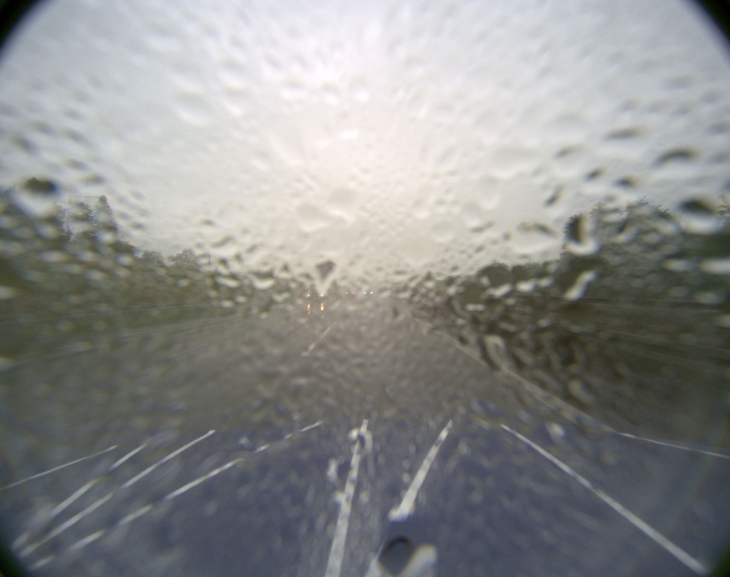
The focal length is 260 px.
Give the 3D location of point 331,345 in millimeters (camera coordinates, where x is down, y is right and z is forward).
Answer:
(1615, -1036, 7688)

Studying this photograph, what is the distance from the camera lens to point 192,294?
23.9 metres

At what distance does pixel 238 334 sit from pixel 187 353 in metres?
3.06

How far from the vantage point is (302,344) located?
25.9 feet

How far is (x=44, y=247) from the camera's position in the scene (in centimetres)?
6437

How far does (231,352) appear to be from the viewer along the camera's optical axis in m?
7.03

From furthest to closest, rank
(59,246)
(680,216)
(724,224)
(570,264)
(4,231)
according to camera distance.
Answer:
(59,246) > (4,231) > (570,264) > (680,216) > (724,224)

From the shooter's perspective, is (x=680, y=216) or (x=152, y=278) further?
(x=680, y=216)

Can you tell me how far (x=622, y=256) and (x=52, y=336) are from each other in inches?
1892

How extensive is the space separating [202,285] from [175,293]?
5.69 metres

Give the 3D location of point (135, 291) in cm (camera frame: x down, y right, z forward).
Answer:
(0, -1744, 1937)

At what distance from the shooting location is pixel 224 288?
3049 cm

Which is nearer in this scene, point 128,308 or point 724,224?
point 128,308

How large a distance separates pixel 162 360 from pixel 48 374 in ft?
6.19

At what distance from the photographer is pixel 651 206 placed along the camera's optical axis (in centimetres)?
2865

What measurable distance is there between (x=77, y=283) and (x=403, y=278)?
73.6ft

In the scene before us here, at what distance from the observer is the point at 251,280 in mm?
43720

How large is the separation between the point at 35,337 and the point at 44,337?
0.37 m

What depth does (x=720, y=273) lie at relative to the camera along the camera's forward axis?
71.3ft

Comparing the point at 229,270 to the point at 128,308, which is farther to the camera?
the point at 229,270

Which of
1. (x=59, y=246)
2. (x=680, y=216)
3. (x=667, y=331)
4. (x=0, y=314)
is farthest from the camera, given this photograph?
(x=59, y=246)

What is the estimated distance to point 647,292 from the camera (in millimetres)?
26697

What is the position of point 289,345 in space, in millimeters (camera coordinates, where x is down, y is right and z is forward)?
(1637, -2336, 7799)
